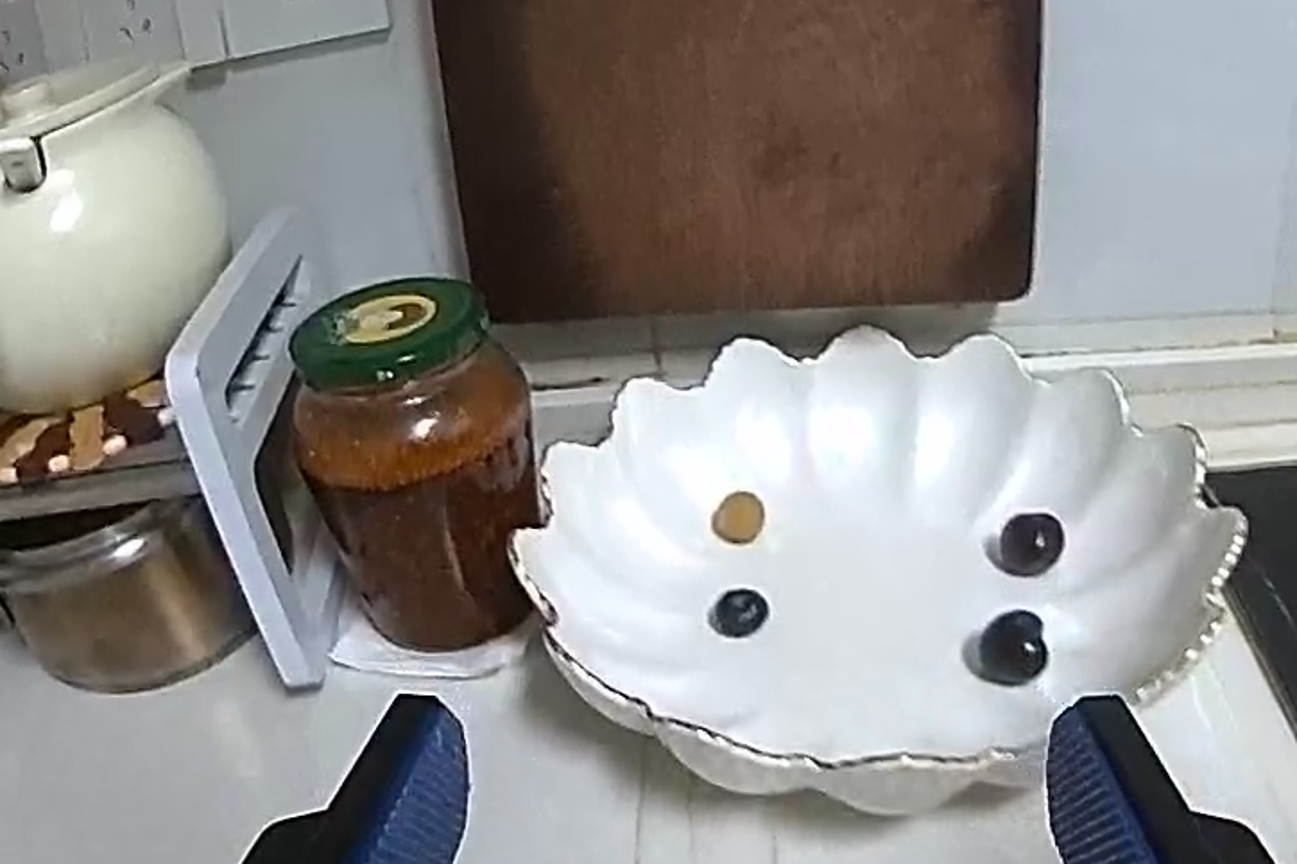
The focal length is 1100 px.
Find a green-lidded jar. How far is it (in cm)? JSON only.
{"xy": [414, 404], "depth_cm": 41.5}
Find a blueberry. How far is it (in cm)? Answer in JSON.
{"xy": [1013, 648], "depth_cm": 41.4}
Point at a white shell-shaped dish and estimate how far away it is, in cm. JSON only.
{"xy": [882, 461], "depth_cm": 54.4}
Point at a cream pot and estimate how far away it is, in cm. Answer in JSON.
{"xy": [67, 235], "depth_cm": 37.3}
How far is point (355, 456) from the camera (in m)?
0.41
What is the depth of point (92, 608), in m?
0.42
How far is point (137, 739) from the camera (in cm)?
42.8
